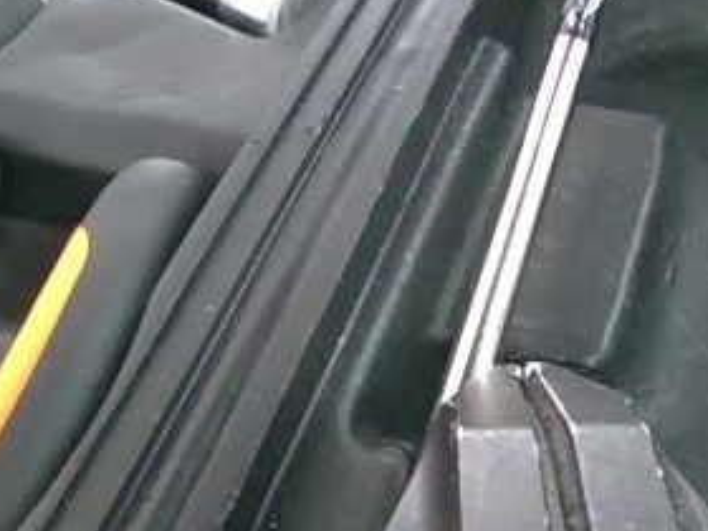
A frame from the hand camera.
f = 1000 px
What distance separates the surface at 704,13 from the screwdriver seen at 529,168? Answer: 49mm
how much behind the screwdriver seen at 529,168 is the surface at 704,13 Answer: 26mm
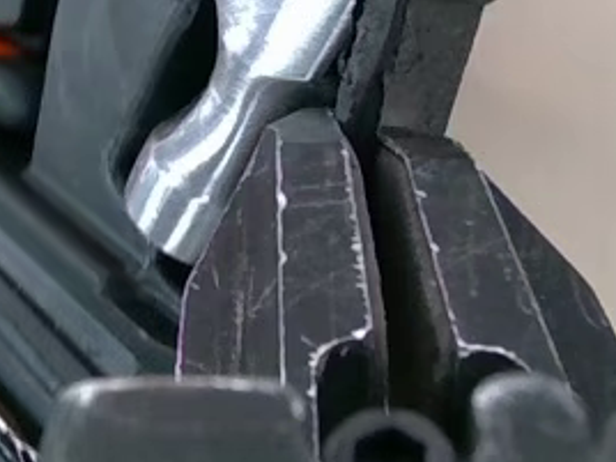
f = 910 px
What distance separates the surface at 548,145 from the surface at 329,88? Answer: 61mm
